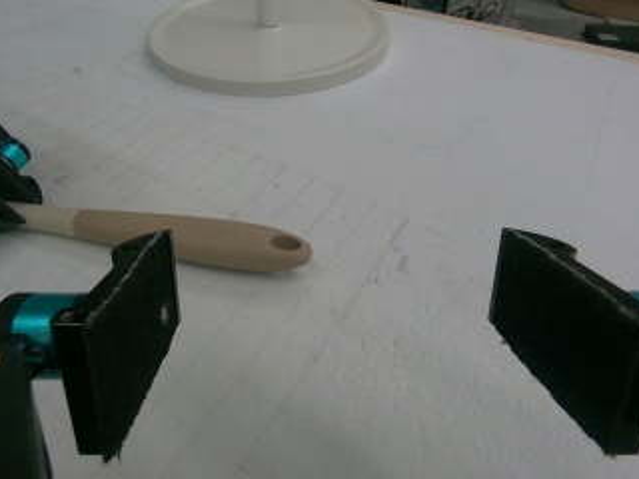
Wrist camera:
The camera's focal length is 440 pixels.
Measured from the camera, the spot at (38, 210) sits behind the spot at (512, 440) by 5.2 centimeters.
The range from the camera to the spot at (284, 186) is 24.4 centimeters.
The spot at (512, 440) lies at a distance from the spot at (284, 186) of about 15.9 centimeters.
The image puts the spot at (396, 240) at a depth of 21.8 centimeters.
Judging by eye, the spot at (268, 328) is 18.2 centimeters from the camera.
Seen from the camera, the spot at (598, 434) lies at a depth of 7.4 centimeters.
